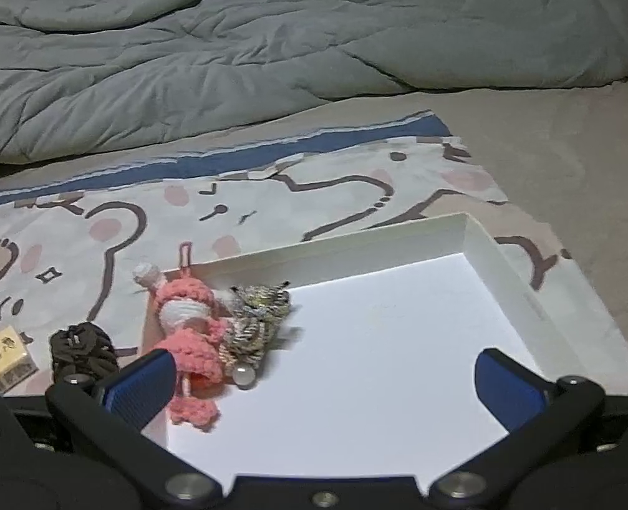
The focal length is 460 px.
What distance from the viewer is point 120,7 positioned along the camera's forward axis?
2.944 ft

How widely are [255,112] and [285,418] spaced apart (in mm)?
562

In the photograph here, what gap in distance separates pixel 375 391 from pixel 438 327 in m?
0.086

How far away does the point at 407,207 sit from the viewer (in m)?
0.520

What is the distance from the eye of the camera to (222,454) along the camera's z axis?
12.51 inches

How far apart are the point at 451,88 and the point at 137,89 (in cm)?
57.3

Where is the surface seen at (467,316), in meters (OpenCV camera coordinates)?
(0.137, 0.056, 0.398)

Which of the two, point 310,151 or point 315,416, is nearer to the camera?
point 315,416

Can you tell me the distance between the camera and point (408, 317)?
40.4 centimetres

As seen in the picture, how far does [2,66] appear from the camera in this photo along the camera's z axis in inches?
28.22

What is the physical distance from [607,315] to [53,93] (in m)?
0.877

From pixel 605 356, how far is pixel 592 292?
7.0 cm

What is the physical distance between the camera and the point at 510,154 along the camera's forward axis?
627 millimetres

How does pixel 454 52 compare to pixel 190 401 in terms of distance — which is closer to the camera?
pixel 190 401

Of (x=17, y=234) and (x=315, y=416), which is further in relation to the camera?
(x=17, y=234)

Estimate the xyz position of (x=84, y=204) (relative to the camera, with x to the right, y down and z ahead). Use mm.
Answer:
(-310, -65, 570)

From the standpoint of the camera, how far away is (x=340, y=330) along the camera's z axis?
40.0 centimetres

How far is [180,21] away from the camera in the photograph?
0.892m

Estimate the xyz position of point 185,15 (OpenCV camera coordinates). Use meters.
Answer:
(-0.288, -0.524, 0.901)

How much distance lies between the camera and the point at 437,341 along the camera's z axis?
1.248 feet

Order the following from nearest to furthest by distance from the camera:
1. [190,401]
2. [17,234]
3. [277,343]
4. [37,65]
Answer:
[190,401] < [277,343] < [17,234] < [37,65]

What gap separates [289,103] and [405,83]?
0.221 m

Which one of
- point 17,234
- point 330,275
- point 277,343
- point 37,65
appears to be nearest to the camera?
point 277,343
